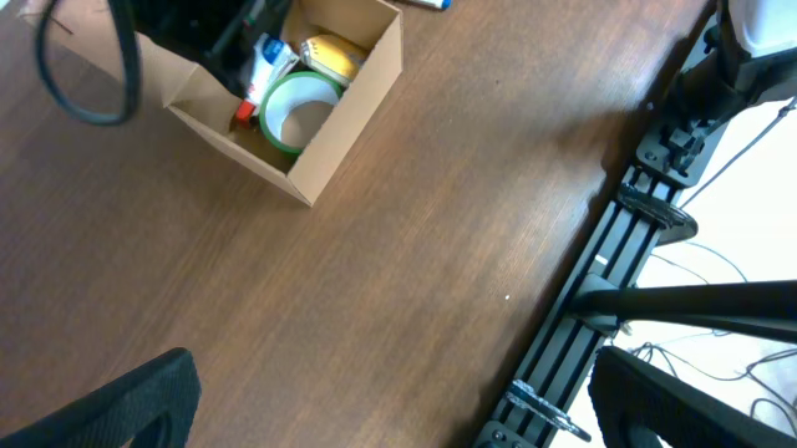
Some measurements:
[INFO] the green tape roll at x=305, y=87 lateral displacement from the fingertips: 9.9 cm to the left
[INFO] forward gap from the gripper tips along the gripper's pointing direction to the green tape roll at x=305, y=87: 37.7 cm
